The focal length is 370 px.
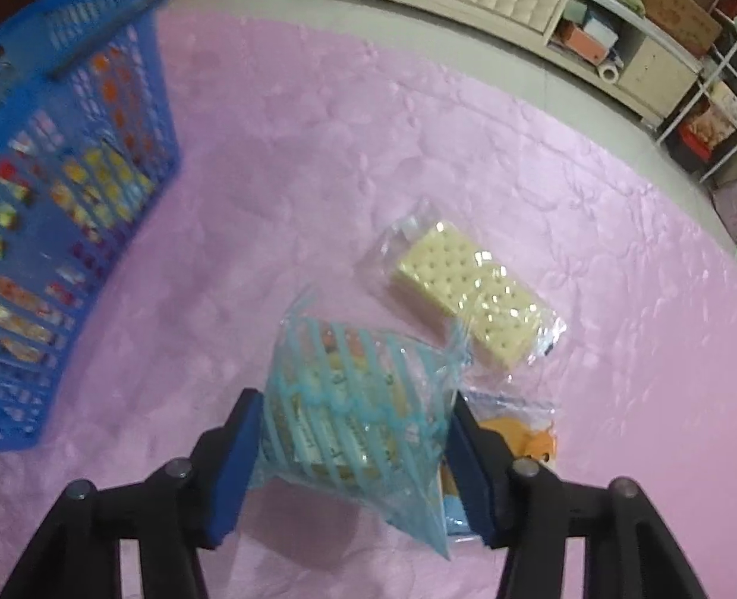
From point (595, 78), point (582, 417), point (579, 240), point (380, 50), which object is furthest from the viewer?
point (595, 78)

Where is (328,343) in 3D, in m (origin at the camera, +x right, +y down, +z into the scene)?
(-0.012, 0.014, 0.111)

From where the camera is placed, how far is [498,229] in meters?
0.21

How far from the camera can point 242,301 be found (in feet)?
0.56

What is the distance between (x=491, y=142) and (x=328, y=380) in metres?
0.22

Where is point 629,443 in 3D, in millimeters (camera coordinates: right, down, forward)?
(173, 93, 179)

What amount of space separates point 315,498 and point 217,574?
0.06 metres

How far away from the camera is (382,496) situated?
0.09m

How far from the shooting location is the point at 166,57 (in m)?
0.24

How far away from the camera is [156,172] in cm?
17.5

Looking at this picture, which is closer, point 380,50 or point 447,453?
point 447,453

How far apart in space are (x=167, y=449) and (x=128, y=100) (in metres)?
0.17

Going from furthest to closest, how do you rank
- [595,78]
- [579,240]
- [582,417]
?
[595,78], [579,240], [582,417]

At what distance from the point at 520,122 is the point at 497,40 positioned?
1.14 m

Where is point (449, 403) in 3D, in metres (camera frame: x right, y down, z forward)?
(0.025, 0.031, 0.105)

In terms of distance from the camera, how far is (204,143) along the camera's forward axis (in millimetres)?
208

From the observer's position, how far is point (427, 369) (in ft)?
0.35

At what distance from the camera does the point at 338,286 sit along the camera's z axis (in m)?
0.18

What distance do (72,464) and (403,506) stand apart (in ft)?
0.55

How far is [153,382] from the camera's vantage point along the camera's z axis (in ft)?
0.50

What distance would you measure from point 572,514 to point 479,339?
0.12m

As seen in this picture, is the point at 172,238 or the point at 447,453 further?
the point at 172,238

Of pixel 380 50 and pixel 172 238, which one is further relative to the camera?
pixel 380 50
